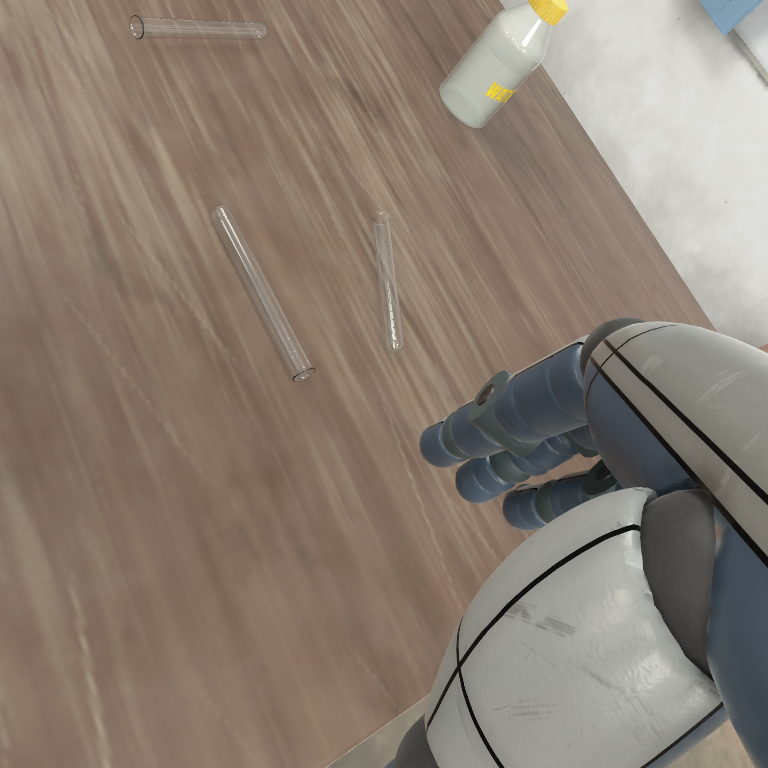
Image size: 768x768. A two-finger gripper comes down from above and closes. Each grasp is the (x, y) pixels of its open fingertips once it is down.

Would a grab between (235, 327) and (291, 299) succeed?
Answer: Yes

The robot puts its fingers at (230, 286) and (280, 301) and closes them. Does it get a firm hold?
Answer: Yes

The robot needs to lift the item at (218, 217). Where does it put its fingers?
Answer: [[224, 280], [273, 284]]

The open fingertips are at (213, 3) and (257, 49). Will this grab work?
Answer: No

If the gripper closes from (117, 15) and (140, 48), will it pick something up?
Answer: No

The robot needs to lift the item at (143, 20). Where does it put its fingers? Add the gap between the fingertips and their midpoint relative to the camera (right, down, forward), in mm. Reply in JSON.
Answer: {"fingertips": [[198, 16], [228, 54]], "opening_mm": 46, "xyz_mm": [-157, -319, 629]}

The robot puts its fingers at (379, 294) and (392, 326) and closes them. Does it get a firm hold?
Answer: No

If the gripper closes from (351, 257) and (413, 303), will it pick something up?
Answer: Yes

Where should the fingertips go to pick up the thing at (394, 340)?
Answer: [[366, 276], [399, 288]]

